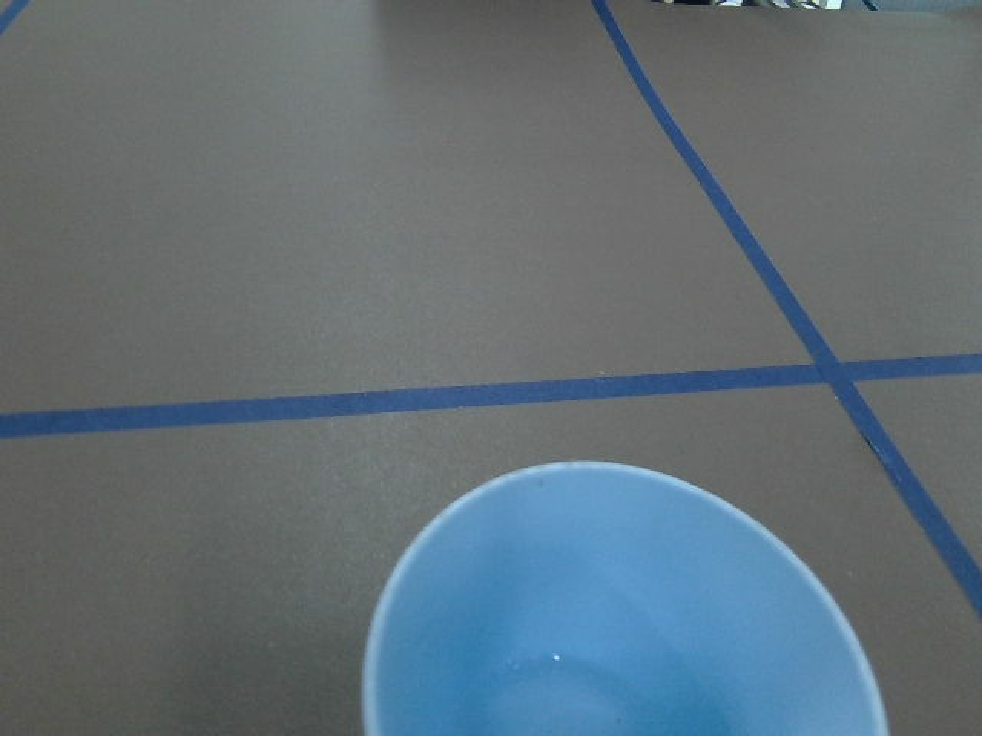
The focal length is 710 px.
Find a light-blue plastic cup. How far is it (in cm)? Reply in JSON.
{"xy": [580, 598], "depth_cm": 15.6}
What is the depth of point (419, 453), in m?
0.236
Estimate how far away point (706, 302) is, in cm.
30.3
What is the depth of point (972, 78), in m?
0.504
